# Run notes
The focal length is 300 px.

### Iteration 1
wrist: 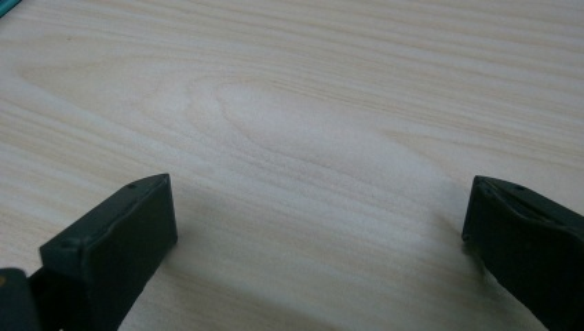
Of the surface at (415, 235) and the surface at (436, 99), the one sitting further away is the surface at (436, 99).
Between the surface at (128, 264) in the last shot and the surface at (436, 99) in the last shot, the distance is 13 cm.

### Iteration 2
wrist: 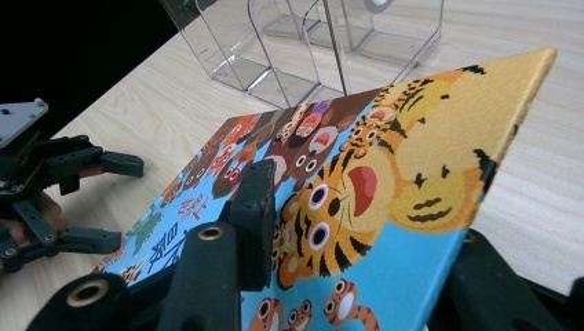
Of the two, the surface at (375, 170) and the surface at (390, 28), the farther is the surface at (390, 28).

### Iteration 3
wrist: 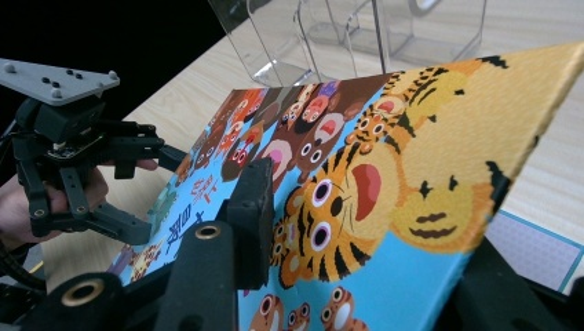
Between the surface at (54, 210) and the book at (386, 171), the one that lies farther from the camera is the surface at (54, 210).
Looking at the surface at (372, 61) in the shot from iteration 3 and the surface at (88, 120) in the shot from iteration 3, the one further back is the surface at (372, 61) in the shot from iteration 3.
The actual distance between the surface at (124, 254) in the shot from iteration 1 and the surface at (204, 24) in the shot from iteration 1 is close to 13 cm.
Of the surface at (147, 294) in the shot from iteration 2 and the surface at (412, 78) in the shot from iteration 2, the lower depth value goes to the surface at (147, 294) in the shot from iteration 2.
